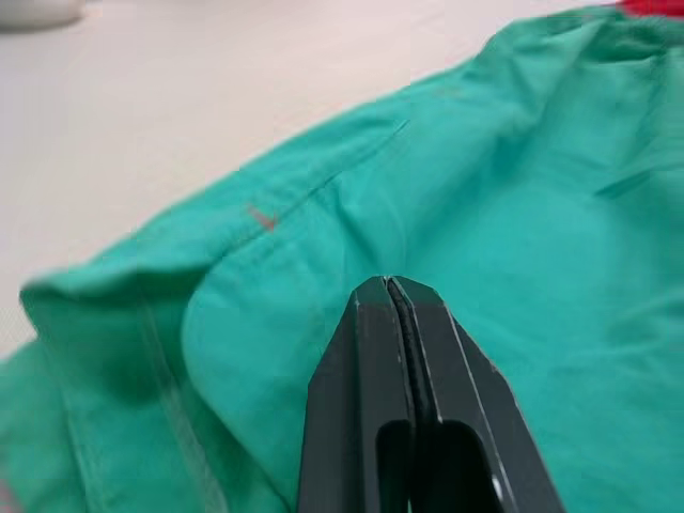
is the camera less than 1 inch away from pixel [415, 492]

No

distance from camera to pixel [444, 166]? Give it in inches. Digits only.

5.4

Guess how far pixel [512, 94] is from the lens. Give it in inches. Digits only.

7.3

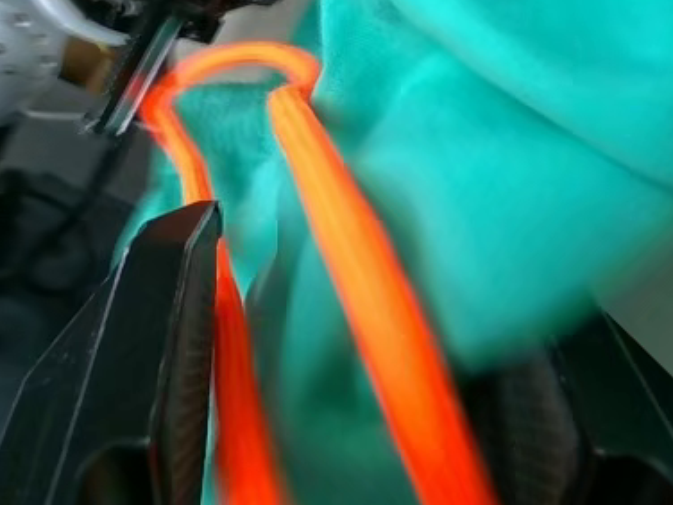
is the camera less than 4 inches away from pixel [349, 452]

Yes

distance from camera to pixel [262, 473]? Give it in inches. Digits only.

3.0

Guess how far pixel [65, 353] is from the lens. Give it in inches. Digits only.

2.6

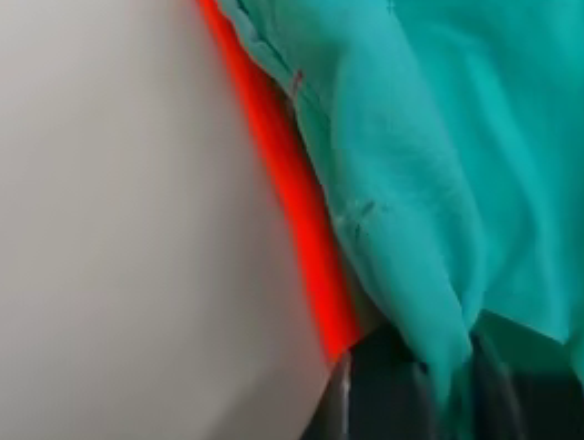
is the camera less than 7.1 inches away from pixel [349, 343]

Yes

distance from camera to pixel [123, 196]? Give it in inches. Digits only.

4.5

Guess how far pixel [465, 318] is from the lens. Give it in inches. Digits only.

3.4

